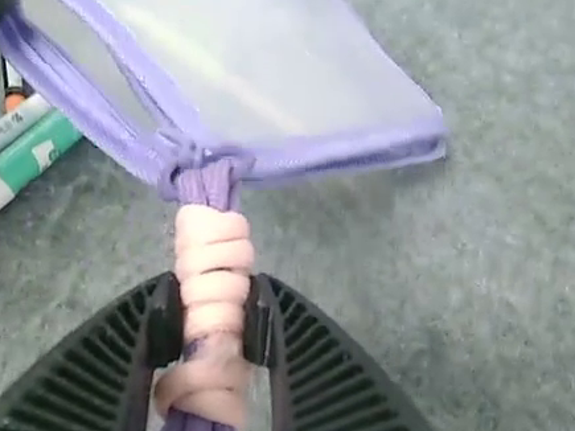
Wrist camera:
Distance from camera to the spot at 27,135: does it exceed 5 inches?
yep
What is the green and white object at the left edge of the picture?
It looks like a marker pen.
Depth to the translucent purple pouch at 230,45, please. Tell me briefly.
7.9 inches.
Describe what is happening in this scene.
A black two-fingered gripper is holding a purple cord wrapped in a pale pink coil. The cord is attached to a see-through pouch with purple edges, which lies on a mottled grey-green surface. Some pens or markers are partly visible at the left.
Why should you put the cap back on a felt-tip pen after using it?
To stop it drying out
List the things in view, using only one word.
Pouch, cord, gripper, markers
